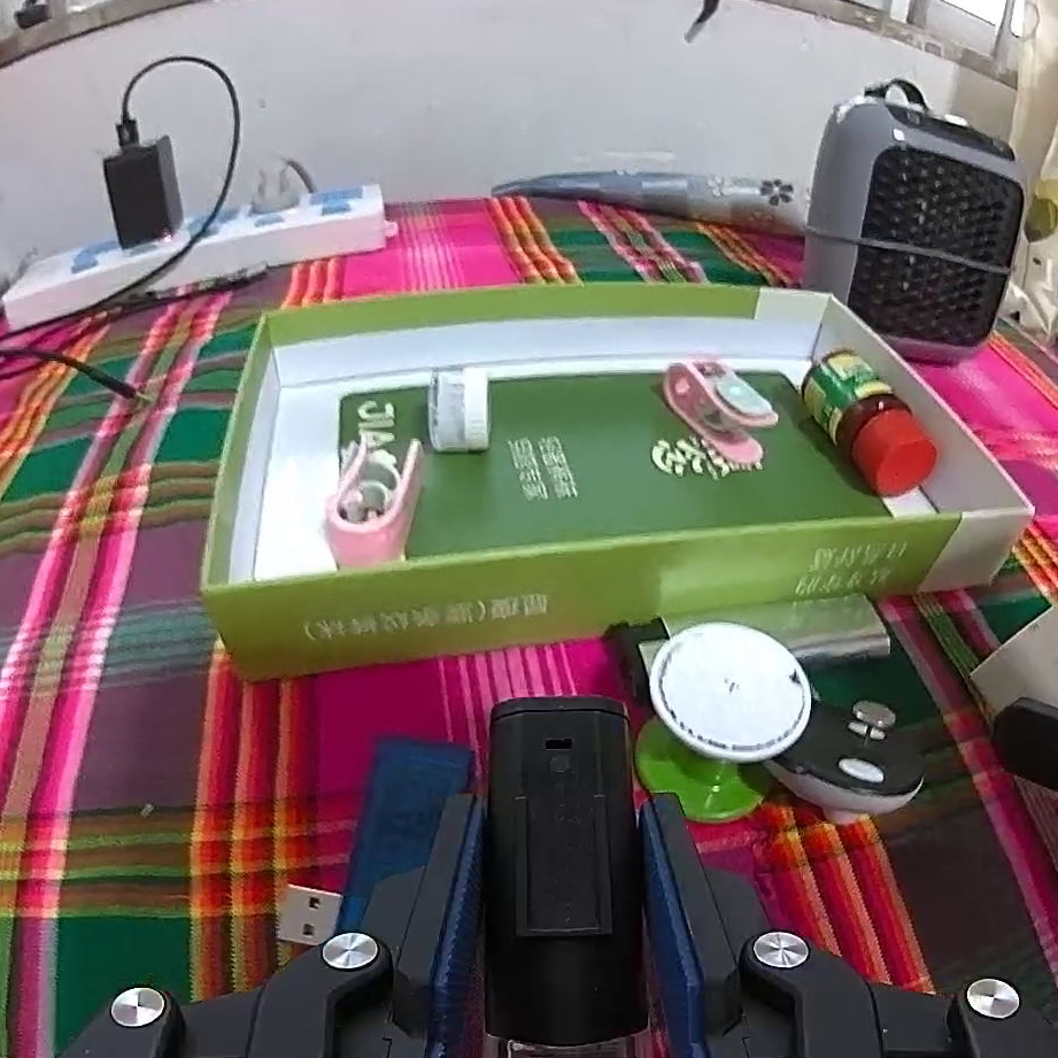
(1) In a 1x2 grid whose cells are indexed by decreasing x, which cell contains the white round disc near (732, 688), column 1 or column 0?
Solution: column 0
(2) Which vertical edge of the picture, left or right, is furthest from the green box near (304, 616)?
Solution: right
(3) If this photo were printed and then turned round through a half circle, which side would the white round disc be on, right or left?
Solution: left
